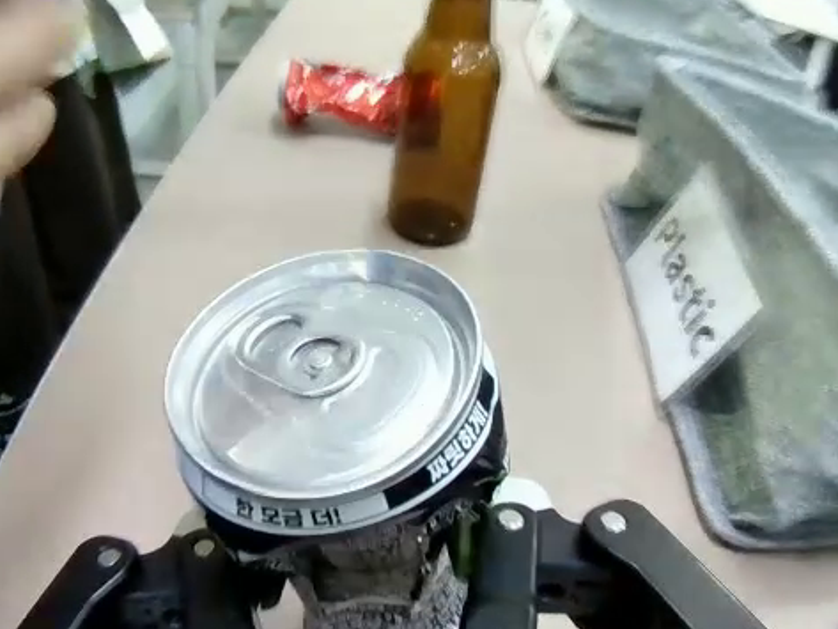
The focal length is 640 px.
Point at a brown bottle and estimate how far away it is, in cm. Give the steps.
Position in the image: (450, 91)
Edges: (405, 68), (498, 79)
Apparent size = sqrt((498 - 405)^2 + (79 - 68)^2) = 94 px
Actual size: about 4.9 cm
Distance = focal length * actual size / apparent size = 640 * 4.9 / 94 = 33.4 cm
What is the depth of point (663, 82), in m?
0.330
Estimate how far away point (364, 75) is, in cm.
46.1
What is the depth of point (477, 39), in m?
0.304
